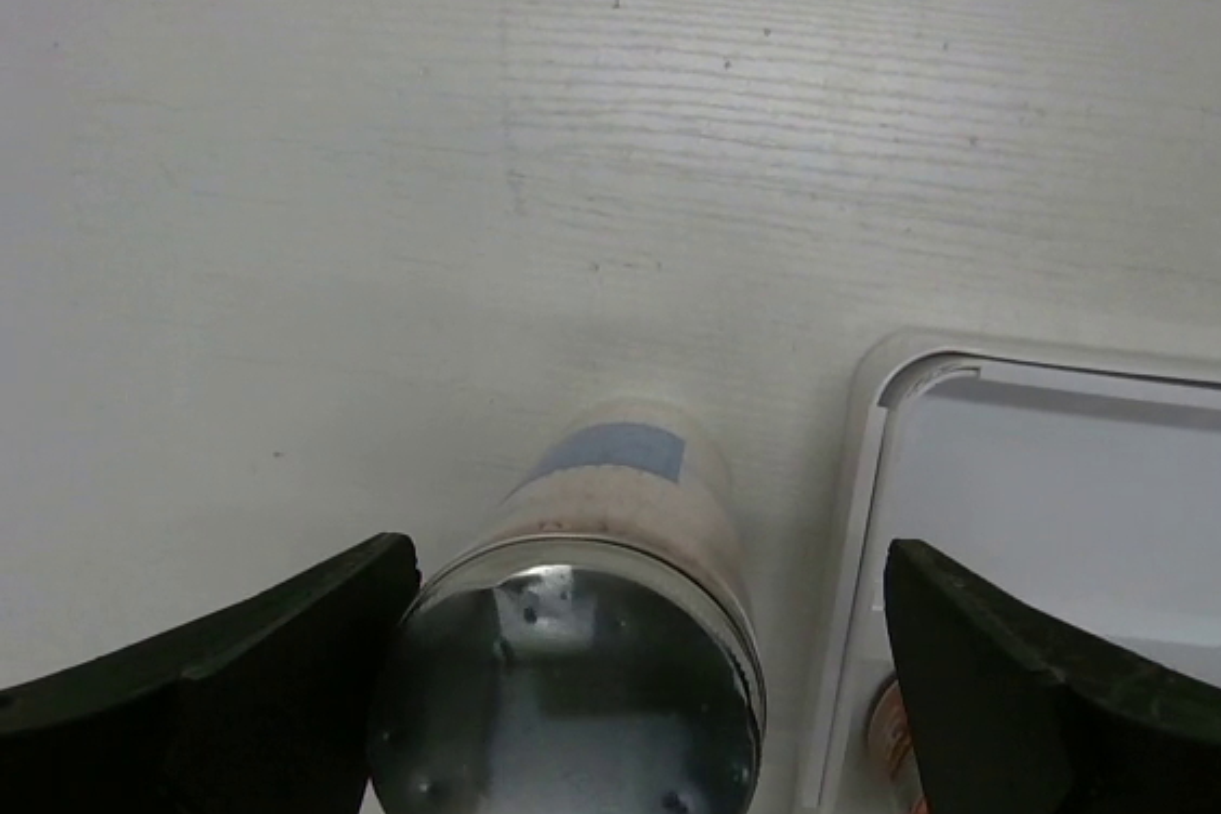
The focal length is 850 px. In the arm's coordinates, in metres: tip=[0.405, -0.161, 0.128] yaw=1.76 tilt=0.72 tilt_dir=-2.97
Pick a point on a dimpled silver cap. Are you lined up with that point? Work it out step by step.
Dimpled silver cap: at (563, 745)
Spot straight below the gripper: (645, 556)
Error right in the picture ≈ -0.010 m
Error up in the picture ≈ -0.016 m
Picture right, in the arm's axes = (cos(yaw), sin(yaw)) = (cos(1.76), sin(1.76)) = (-0.188, 0.982)
Picture up, in the arm's axes = (-sin(yaw), cos(yaw)) = (-0.982, -0.188)
Move = error right × picture right + error up × picture up = -0.010 × (-0.188, 0.982) + (-0.016) × (-0.982, -0.188) = (0.018, -0.007) m
Goal = tip + move = (0.405, -0.161) + (0.018, -0.007) = (0.423, -0.168) m
Distance to move = √(0.018² + (-0.007)²) = 0.019 m
Lined up (within 0.02 m)? 0.019 < 0.02, so yes
